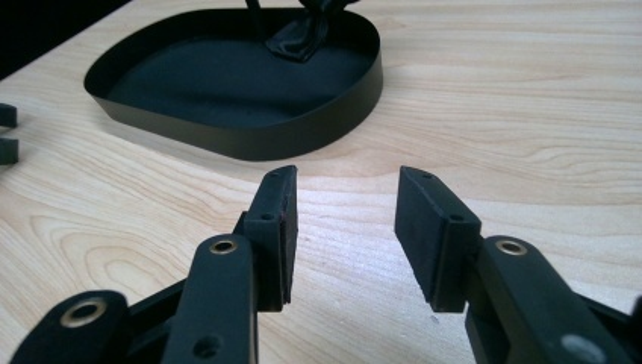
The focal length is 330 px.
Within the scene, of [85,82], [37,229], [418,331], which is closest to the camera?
[418,331]

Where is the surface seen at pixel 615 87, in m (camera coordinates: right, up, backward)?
(0.177, 0.057, -0.196)

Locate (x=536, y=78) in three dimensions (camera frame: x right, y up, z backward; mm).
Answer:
(143, 68, -216)

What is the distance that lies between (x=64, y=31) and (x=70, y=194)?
63.7cm

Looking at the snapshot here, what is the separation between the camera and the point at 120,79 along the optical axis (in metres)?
0.354

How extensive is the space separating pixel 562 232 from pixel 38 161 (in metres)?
0.384

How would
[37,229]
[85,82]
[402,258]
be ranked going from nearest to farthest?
[402,258], [37,229], [85,82]

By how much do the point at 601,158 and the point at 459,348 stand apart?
4.89 inches

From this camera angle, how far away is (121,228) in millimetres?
210

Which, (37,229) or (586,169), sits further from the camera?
(37,229)

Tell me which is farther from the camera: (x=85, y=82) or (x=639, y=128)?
(x=85, y=82)

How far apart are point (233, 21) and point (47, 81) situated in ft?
0.846

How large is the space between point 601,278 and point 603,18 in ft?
0.706

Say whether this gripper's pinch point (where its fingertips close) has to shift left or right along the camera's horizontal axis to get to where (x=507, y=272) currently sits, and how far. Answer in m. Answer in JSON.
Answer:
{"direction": "right", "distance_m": 0.026}

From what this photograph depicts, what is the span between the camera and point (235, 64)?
0.317m

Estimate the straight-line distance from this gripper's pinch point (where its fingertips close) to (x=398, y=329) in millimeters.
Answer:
65

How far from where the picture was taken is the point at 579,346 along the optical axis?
46mm

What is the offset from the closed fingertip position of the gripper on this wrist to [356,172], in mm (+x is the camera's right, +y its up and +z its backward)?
(13, 12, -84)

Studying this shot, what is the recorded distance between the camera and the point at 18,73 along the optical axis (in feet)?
1.462

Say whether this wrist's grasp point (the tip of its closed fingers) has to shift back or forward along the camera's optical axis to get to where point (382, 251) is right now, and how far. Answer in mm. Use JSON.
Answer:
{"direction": "forward", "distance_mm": 48}

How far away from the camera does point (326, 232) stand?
174 millimetres

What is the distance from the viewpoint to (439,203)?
3.11 inches

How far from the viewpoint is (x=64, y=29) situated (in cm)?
67.5

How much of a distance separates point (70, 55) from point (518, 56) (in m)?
0.537

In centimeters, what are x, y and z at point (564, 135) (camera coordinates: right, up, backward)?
(13.5, 2.5, -18.1)

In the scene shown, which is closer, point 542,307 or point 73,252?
point 542,307

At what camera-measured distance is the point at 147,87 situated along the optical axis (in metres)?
0.329
